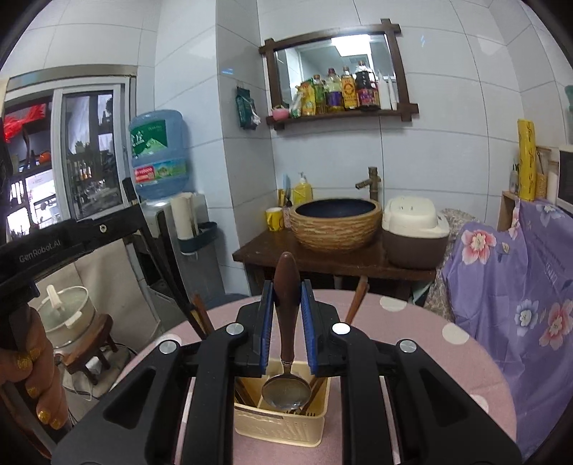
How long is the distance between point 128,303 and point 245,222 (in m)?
0.757

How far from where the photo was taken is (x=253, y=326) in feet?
0.274

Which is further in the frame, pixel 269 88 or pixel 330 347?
pixel 269 88

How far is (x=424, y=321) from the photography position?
0.404 metres

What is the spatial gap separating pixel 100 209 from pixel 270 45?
4.108 feet

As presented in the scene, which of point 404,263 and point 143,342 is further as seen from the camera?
point 143,342

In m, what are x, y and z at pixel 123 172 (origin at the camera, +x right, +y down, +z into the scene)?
(-0.826, -0.296, 0.863)

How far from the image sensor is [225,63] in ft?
2.456

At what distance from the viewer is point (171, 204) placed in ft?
2.457

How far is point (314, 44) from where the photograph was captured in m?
0.847

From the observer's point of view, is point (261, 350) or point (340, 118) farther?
point (340, 118)

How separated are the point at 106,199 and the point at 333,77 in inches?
49.32

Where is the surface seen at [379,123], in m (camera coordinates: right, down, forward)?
(0.443, -0.513, 0.894)

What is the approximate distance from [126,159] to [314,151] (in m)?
0.990

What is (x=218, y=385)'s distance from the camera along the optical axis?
5.0 cm

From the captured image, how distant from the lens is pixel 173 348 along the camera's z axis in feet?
0.208

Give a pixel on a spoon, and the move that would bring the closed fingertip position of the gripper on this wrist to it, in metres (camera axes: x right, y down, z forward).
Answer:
(287, 390), offset (-0.001, 0.097, 0.020)

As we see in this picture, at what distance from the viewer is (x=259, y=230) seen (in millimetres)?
1100
